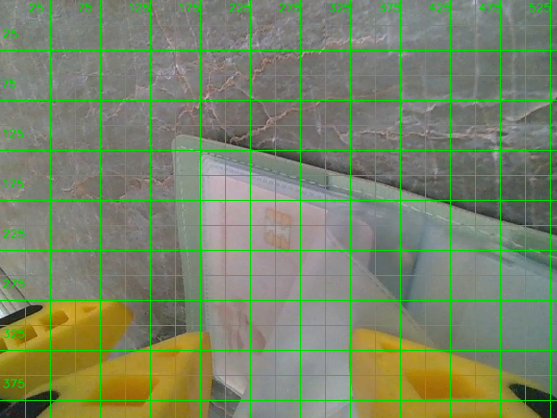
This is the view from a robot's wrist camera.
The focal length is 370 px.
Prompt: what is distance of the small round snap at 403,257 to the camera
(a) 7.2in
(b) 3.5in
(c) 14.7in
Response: b

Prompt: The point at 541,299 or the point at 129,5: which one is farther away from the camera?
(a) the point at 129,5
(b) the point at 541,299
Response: a

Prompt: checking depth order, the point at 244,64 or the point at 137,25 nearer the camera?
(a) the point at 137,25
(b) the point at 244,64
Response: b

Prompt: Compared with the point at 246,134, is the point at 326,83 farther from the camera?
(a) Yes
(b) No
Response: b

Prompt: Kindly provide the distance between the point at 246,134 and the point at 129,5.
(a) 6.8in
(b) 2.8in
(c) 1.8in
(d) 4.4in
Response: b

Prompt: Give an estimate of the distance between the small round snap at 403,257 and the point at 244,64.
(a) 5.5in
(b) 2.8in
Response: b

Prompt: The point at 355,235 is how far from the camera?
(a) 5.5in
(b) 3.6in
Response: b

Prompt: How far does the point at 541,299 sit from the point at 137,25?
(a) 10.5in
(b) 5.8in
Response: b

